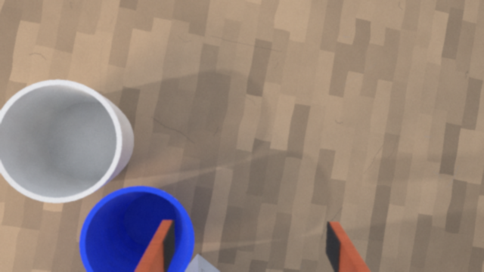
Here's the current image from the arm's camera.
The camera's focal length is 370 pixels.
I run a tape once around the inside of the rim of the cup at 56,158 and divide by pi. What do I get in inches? 2
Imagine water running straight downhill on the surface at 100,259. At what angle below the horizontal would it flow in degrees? 82
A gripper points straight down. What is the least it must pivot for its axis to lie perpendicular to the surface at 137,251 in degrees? 79
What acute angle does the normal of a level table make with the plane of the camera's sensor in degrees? 83
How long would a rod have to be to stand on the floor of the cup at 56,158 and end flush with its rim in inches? 2
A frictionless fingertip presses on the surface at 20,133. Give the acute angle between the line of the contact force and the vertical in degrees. 87
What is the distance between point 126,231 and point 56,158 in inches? 2
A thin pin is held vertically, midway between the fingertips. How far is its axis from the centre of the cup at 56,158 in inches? 4
